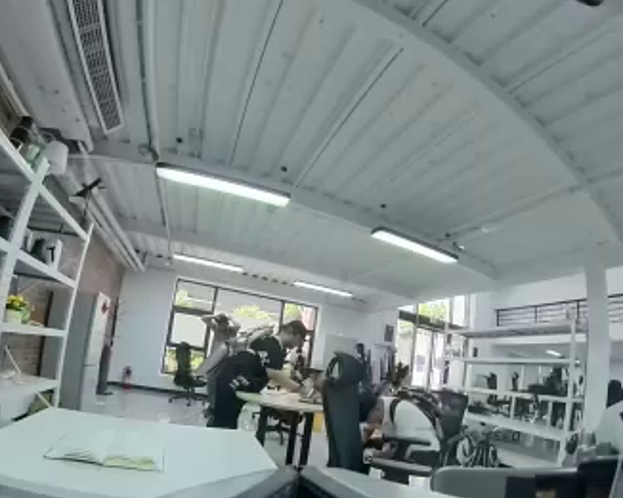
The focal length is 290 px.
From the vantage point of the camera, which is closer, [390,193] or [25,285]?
[25,285]

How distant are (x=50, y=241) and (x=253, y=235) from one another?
2861mm

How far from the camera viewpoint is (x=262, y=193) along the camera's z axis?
2.624m

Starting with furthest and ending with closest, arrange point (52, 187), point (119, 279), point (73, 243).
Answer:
point (119, 279) → point (73, 243) → point (52, 187)

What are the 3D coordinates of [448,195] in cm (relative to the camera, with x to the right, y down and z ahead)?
(139.1, -59.2, 293.9)

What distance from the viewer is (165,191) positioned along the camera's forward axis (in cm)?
337.9

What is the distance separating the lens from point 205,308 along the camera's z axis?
4.741m

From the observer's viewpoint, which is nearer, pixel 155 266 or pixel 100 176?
pixel 100 176

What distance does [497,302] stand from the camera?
4.833 meters

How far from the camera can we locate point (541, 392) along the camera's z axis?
2.957 m

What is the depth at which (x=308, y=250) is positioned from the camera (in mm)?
4664

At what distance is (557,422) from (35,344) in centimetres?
706.9

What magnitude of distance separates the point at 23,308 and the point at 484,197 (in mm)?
3928

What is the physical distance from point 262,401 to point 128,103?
8.784 feet

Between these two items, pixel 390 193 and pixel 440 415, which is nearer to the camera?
pixel 440 415

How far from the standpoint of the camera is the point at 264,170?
9.789 feet

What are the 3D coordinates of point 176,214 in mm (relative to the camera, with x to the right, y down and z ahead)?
(-1875, -548, 3943)

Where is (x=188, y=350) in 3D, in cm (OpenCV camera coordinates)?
(-213.1, 166.4, 447.4)

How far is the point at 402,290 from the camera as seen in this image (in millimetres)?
5001

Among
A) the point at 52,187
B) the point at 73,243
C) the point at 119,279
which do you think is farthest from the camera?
the point at 119,279

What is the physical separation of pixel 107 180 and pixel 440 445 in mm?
4338

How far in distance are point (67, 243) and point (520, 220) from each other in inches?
204.67

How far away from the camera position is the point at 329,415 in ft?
3.658
